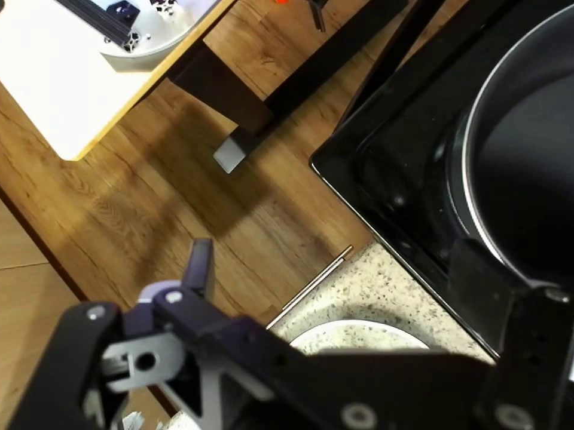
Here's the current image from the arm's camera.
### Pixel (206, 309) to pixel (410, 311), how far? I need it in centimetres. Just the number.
34.3

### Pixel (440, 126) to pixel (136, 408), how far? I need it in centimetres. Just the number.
118.7

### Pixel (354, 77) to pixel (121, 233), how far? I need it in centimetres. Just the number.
88.2

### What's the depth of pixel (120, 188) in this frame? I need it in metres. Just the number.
1.424

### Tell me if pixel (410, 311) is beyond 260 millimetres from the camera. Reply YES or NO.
YES.

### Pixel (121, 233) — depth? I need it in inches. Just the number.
56.0

